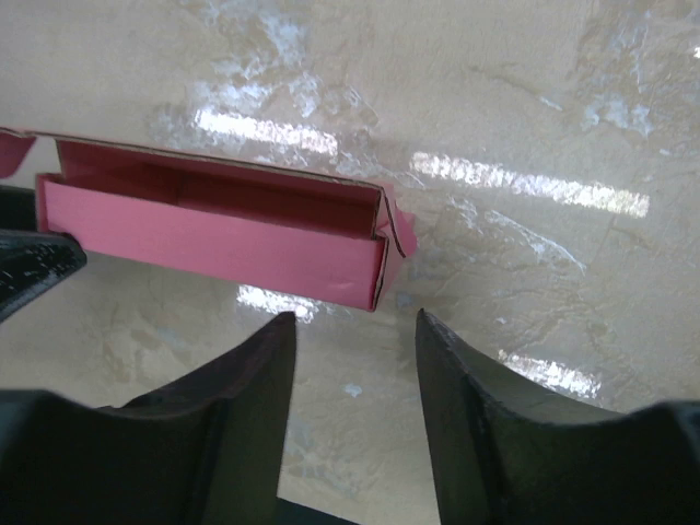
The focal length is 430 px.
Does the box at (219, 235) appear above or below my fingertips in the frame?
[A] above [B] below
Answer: [A]
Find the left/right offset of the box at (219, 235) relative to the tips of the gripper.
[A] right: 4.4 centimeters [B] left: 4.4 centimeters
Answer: [B]
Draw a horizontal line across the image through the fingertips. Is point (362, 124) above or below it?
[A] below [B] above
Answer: [B]
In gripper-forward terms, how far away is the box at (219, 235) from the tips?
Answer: 1.6 centimeters
